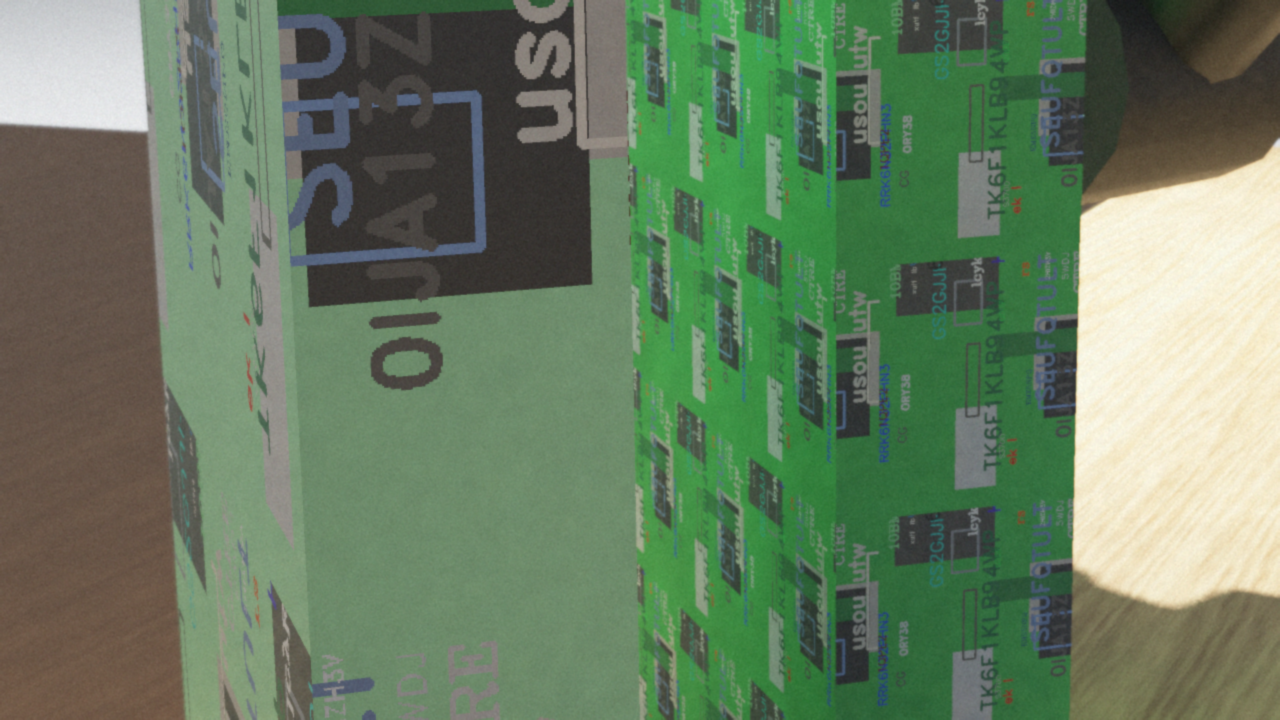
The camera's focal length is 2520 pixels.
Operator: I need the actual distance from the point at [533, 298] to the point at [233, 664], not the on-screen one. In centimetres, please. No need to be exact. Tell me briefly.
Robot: 14cm or so.
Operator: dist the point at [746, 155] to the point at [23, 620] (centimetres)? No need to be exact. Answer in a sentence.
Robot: My estimate is 232cm.
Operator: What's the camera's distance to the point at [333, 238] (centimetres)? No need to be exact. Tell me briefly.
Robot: Maybe 37cm.
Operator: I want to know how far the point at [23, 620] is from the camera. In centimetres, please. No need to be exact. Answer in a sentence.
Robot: It's about 274cm away.
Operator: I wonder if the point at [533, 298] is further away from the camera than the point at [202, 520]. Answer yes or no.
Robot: no
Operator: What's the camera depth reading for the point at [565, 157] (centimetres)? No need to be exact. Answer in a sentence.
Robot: I'd estimate 38cm.
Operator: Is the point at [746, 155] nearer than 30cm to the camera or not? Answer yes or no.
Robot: no
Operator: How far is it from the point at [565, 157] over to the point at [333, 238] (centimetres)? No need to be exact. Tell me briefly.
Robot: 4cm
